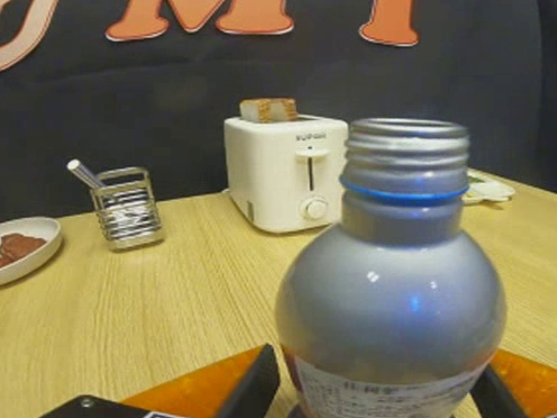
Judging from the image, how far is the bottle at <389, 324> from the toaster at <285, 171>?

35.8 cm

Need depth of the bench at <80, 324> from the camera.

28.1 cm

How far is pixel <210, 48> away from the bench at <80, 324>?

53.2 cm

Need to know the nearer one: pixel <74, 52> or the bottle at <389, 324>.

the bottle at <389, 324>

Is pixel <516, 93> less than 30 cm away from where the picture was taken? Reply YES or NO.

NO

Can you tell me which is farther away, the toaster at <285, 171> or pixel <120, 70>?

pixel <120, 70>

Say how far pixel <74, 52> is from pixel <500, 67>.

91.8 cm

